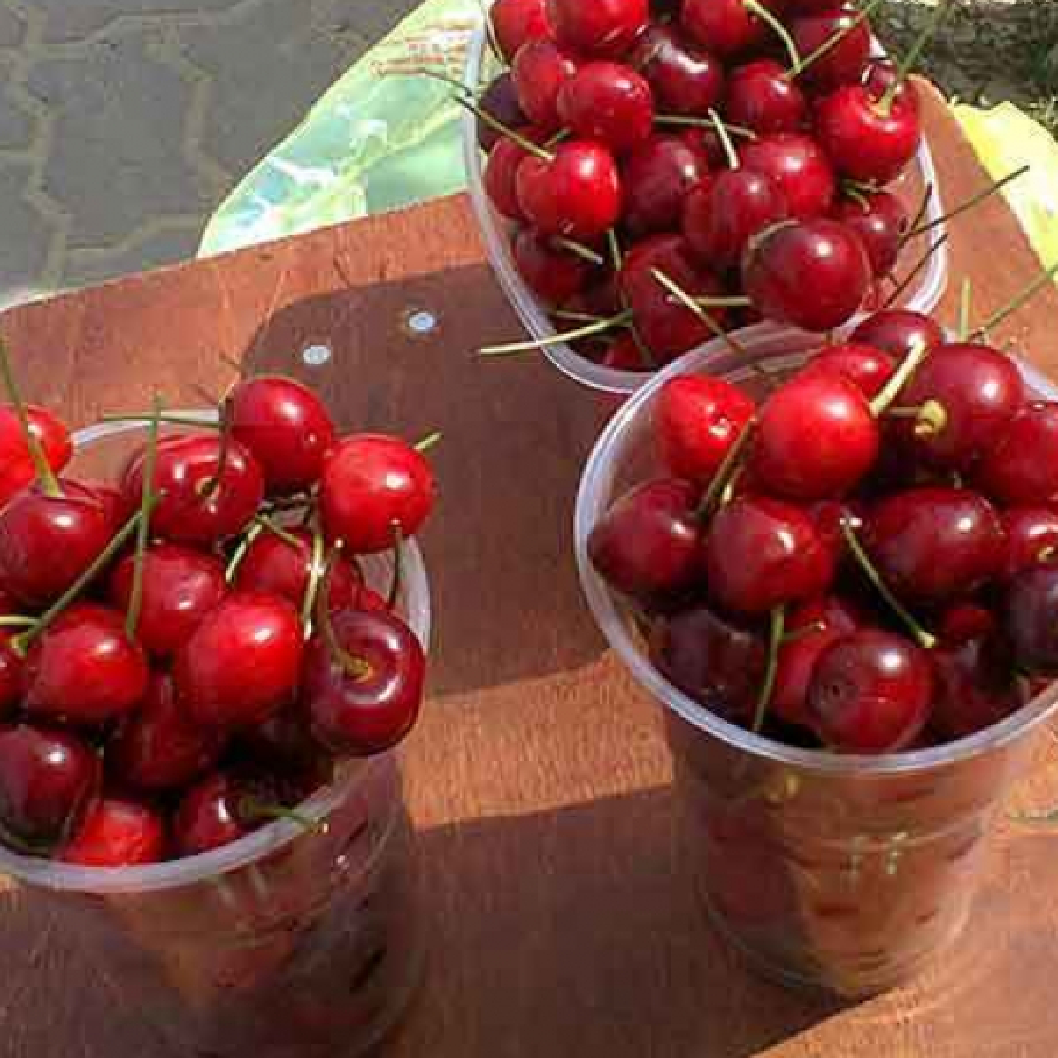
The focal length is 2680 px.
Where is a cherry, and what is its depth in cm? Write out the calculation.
Location: (361, 682)
Edge pixels: (342, 754), (384, 613)
Span in the image = √((384 - 342)² + (754 - 613)²) = 147 px
Real span ≈ 2.7 cm
Depth = focal length × real span / span in the image = 2680 × 2.7 / 147 = 49.2 cm
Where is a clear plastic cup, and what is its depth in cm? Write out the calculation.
Location: (823, 812)
Edge pixels: (703, 349), (896, 981)
Span in the image = √((896 - 703)² + (981 - 349)²) = 661 px
Real span ≈ 13.0 cm
Depth = focal length × real span / span in the image = 2680 × 13.0 / 661 = 52.7 cm
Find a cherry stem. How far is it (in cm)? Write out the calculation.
Location: (144, 524)
Edge pixels: (131, 639), (154, 395)
Span in the image = √((154 - 131)² + (639 - 395)²) = 245 px
Real span ≈ 4.4 cm
Depth = focal length × real span / span in the image = 2680 × 4.4 / 245 = 48.1 cm
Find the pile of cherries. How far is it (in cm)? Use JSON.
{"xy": [869, 542], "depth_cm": 48.9}
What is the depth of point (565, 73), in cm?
60.2
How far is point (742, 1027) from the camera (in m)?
0.57
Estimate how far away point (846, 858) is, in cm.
52.2
